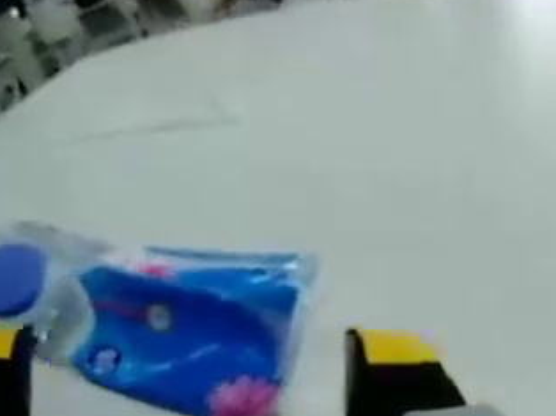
**Where along the depth axis is the small blue packet at pixel 193,326, counting from the camera (centimetres)?**
19.8

**From where the camera stands, is the point at 358,317 or the large packet at pixel 6,275 closer?**
point at 358,317

**From this vantage point, how far off is the point at 75,236 (centimetres)?**
28.5

